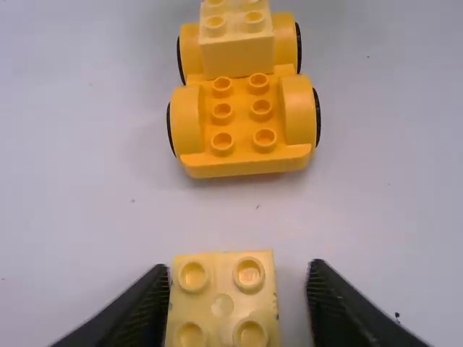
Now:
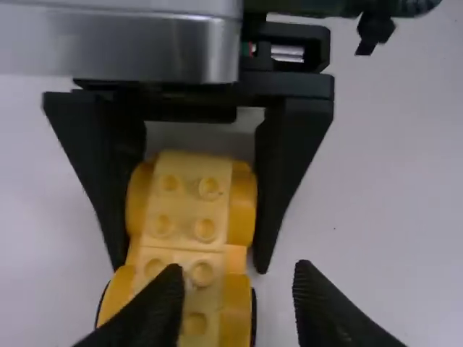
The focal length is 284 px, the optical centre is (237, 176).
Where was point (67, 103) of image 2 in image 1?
moved
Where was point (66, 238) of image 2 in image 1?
[132, 104]
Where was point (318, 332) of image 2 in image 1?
on the gripper
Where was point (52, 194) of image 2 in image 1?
[116, 80]
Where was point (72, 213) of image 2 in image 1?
[134, 88]
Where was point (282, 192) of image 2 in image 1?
moved
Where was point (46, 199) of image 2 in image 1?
[112, 84]
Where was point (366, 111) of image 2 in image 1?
out of view
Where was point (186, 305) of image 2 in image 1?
moved
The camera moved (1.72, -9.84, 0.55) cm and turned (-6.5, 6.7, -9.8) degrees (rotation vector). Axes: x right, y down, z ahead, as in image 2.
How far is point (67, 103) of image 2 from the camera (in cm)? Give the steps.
In image 1: it moved, so can't triangulate
Estimated depth ≈ 9.3 cm
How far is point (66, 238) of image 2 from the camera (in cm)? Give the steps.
In image 1: (132, 104)
Lens distortion: small
Corrected for the turn = (132, 104) rotated by (6.5, -6.7, 9.8) degrees = (106, 42)
Parallax in y = 42 - 238 = -196 px
Pixels from centre = 42 - 176 = -134 px
Depth = (focal length * move down - pixels from centre * move ahead) / parallax = (284 * (-9.84) - (-134) * 0.55) / (-196) = (-2794.56 - (-73.7)) / (-196) = -2720.86 / (-196) = 13.9 cm
